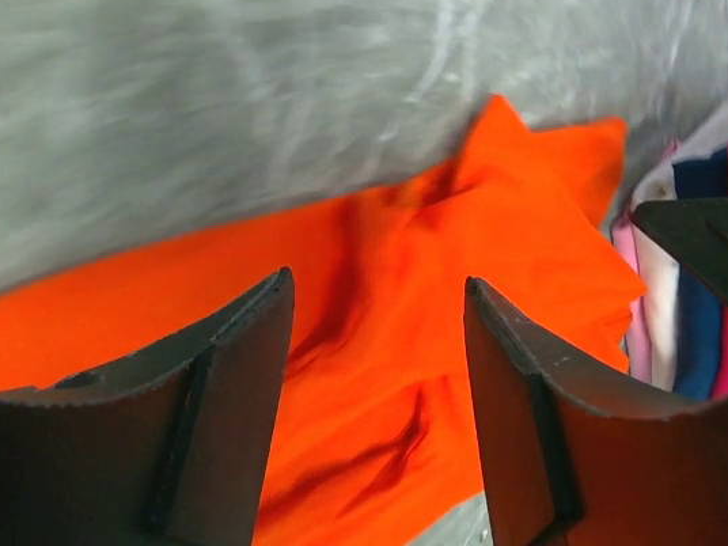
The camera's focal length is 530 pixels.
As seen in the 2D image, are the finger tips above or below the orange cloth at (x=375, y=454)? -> above
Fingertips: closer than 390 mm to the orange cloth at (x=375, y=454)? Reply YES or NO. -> YES
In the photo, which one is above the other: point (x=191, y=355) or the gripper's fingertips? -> the gripper's fingertips
